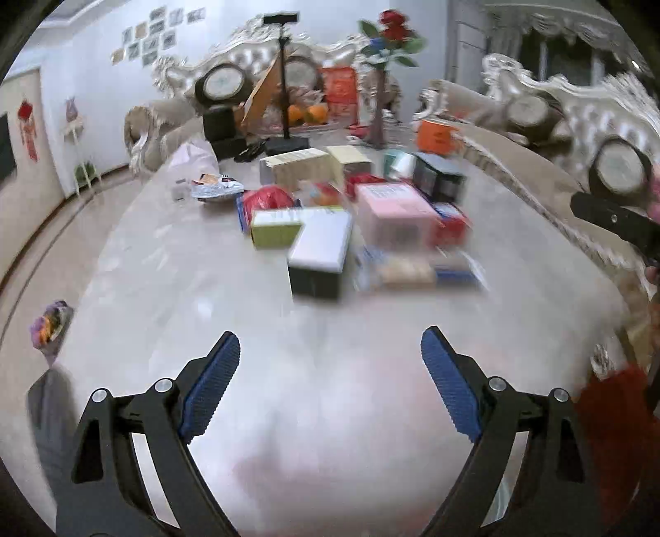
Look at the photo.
**Question:** Is the distance from the camera to the point at column 192, row 373 smaller than the distance from the camera to the point at column 422, row 80? Answer yes or no.
**Answer:** yes

**Question:** Which one is more in the foreground, the point at column 158, row 360 or the point at column 145, row 232?
**Answer:** the point at column 158, row 360

**Question:** the point at column 408, row 83 further than 100 cm from cam
Answer yes or no.
**Answer:** yes

**Question:** How far does the point at column 145, row 232 sit from the point at column 408, row 83?
**Answer:** approx. 294.1 cm

**Question:** The point at column 304, row 384 vs the point at column 531, row 296: is the first one nearer the camera? Answer yes or no.
**Answer:** yes

